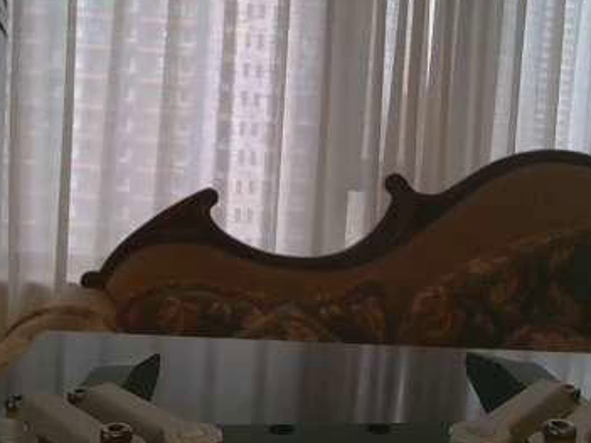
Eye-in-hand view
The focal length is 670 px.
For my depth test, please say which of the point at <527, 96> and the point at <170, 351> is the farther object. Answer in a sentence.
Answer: Of the point at <527, 96> and the point at <170, 351>, the more distant from the viewpoint is the point at <527, 96>.
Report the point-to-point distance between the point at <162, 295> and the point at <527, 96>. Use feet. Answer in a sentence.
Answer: A string stretched from the point at <162, 295> to the point at <527, 96> would measure 5.7 ft.
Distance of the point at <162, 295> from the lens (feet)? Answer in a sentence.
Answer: The point at <162, 295> sits 5.5 ft from the camera.
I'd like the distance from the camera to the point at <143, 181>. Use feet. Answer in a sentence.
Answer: The camera is separated from the point at <143, 181> by 8.1 ft.
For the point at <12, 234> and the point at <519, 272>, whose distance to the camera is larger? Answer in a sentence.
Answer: Comparing the point at <12, 234> with the point at <519, 272>, the object at greater depth is the point at <12, 234>.
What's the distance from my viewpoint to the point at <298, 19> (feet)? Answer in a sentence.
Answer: The point at <298, 19> is at a depth of 8.1 ft.
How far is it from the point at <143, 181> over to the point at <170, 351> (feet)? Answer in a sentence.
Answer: A straight line from the point at <143, 181> to the point at <170, 351> would be 6.3 ft long.
